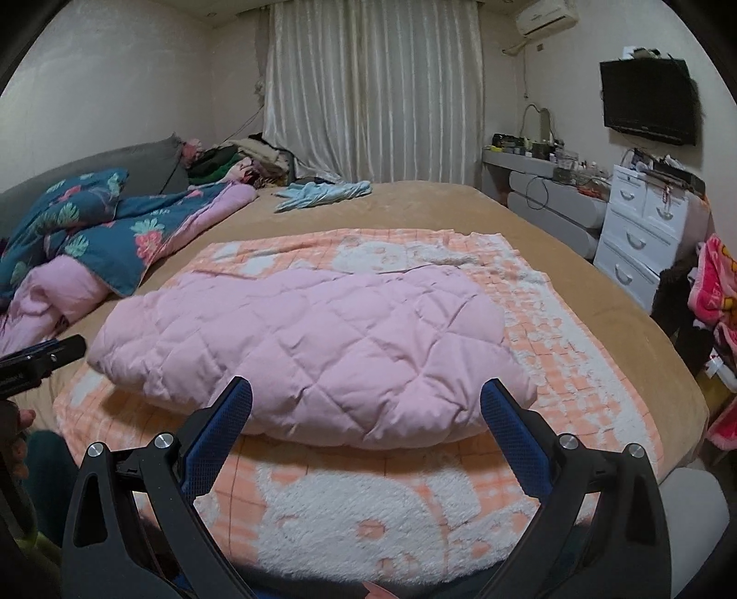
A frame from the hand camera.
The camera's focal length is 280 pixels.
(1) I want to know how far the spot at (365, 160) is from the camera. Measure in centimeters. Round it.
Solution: 261 centimetres
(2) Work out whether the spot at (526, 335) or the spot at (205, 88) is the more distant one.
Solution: the spot at (205, 88)
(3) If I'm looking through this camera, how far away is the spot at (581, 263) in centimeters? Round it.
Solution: 64 centimetres
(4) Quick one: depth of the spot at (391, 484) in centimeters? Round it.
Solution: 24 centimetres
